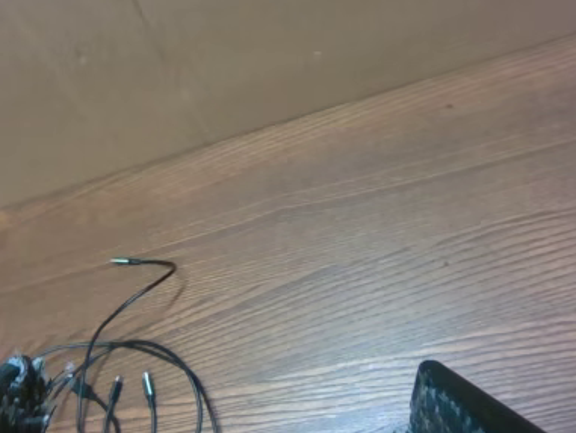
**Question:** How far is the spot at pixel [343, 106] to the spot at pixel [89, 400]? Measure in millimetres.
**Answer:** 549 millimetres

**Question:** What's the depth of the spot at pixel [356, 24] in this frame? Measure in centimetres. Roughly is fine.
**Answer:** 65 centimetres

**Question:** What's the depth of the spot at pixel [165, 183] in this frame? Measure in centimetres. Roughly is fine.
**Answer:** 76 centimetres

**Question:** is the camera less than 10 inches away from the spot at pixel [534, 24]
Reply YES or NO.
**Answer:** NO

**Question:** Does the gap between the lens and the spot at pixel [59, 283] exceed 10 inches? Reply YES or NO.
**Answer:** YES

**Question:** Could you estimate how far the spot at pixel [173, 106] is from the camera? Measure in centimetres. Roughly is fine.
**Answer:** 70 centimetres

